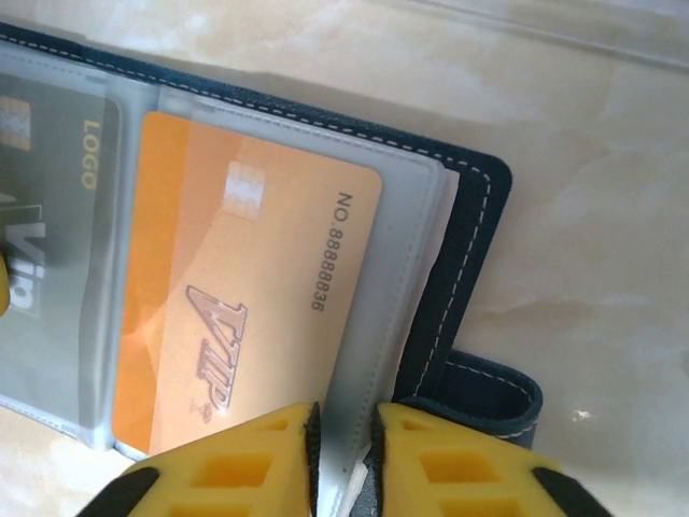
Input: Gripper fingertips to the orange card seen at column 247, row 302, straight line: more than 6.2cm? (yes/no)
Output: no
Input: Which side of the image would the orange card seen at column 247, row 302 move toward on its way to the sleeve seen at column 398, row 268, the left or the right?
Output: right
